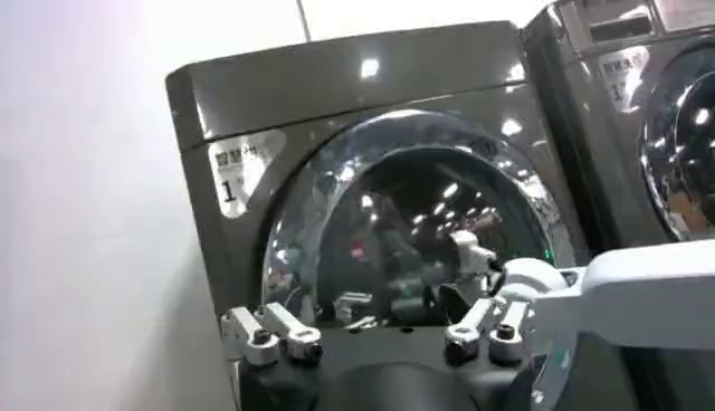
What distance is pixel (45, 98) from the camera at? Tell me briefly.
Depth: 49.5 in.
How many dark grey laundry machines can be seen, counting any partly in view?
two
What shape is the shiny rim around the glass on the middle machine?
The shiny rim is round, like a ring.
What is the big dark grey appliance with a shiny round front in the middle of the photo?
a washer or dryer
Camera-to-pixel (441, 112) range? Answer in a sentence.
Its depth is about 24.8 in.
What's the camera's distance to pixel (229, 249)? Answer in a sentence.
I'd say 22.0 in.
